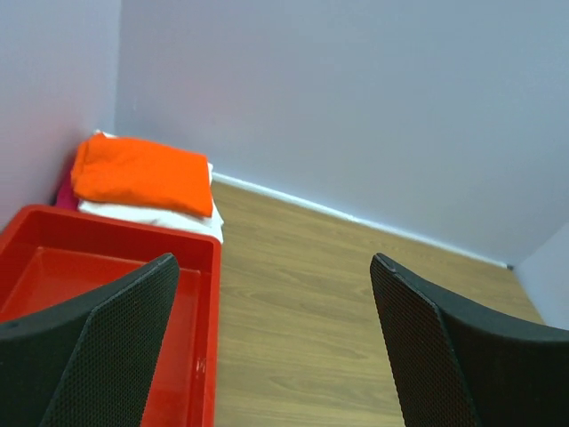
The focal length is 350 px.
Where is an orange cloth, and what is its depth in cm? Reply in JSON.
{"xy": [125, 171], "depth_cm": 58.6}
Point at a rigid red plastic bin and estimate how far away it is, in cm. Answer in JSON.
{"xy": [60, 253], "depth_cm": 53.8}
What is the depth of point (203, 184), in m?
0.66
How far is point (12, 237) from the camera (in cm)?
45.5
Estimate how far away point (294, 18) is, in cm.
64.5
